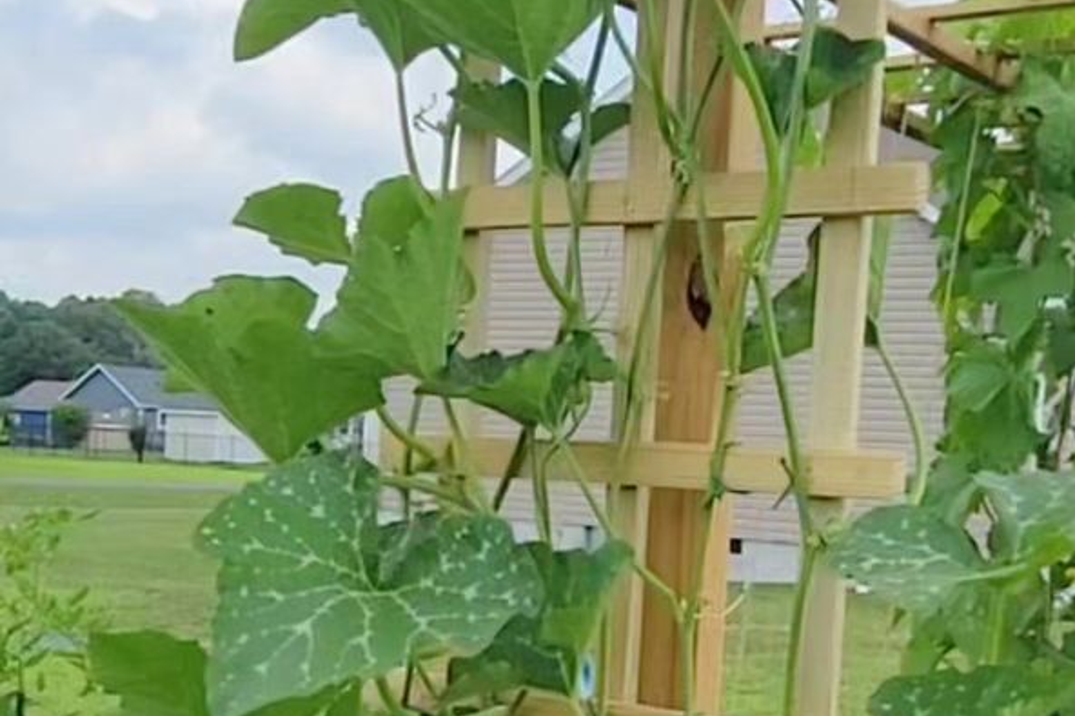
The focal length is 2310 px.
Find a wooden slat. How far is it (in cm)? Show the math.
Position in the image: (714, 197)
Opposite edges: (465, 209), (928, 188)
Size in the image = √((928 − 465)² + (209 − 188)²) = 463 px
Real size ≈ 45.7 cm
Depth = focal length × real size ÷ size in the image = 2310 × 45.7 ÷ 463 = 228.0 cm
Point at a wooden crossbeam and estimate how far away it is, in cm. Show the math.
Position in the image: (692, 469)
Opposite edges: (440, 457), (907, 478)
Size in the image = √((907 − 440)² + (478 − 457)²) = 467 px
Real size ≈ 46.7 cm
Depth = focal length × real size ÷ size in the image = 2310 × 46.7 ÷ 467 = 231.0 cm
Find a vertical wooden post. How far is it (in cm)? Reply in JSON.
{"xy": [823, 598], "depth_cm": 219.3}
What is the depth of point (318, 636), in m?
1.923
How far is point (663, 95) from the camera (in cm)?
226.1
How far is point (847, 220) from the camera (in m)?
2.220
